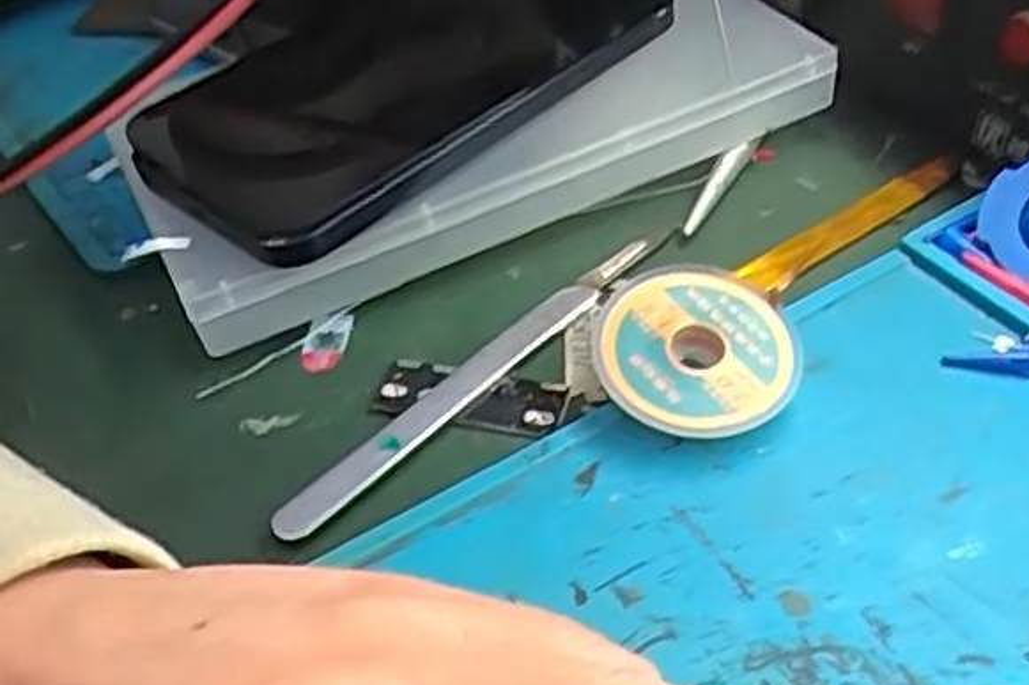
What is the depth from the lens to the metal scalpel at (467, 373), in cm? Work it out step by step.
Opposite edges: (275, 537), (649, 239)
True size parallel to the image plane ≈ 11.2 cm
Size in pixels = √((649 - 275)² + (537 - 239)²) = 478 px
Focal length ≈ 1020 px
Depth = focal length · true size / size in pixels = 1020 · 11.2 / 478 = 23.9 cm
